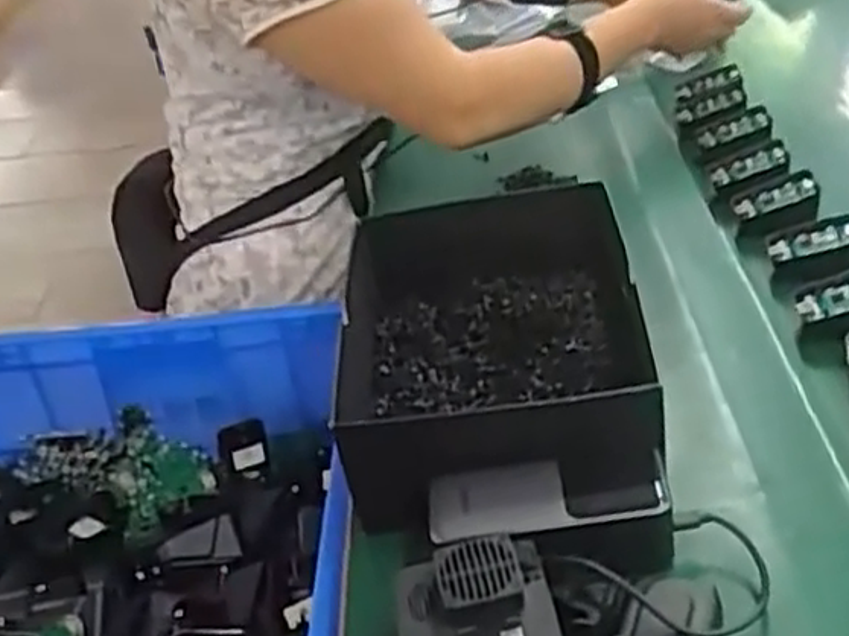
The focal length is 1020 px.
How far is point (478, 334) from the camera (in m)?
0.637
